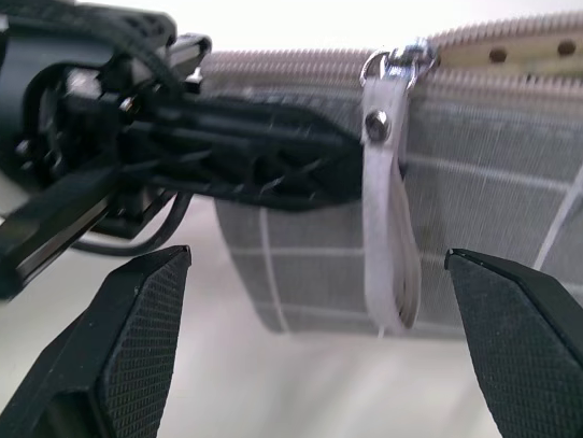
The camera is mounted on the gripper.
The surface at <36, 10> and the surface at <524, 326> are 12 cm apart.
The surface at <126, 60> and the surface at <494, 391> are 11 cm apart.
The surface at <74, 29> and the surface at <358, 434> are 17 cm apart.
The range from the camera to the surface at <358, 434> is 17 cm.
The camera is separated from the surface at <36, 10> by 10 cm.
